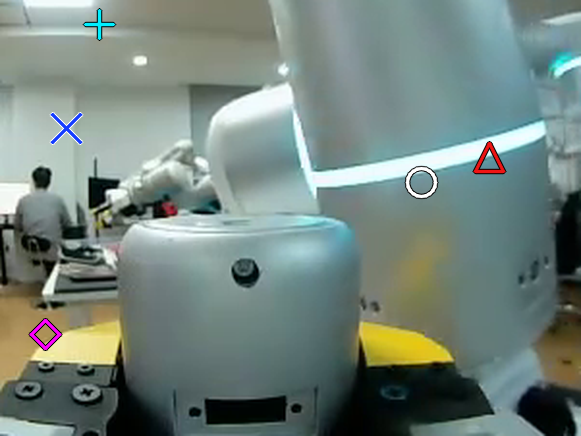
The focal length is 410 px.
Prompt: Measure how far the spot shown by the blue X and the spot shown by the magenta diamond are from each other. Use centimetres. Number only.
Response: 263

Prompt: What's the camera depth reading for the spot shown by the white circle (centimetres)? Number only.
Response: 12

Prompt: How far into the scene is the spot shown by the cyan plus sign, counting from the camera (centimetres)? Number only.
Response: 313

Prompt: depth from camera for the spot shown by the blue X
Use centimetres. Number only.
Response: 419

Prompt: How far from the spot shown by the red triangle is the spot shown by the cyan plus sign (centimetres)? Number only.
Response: 391

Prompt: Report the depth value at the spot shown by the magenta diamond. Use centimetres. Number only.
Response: 261

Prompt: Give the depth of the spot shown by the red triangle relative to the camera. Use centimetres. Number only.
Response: 12

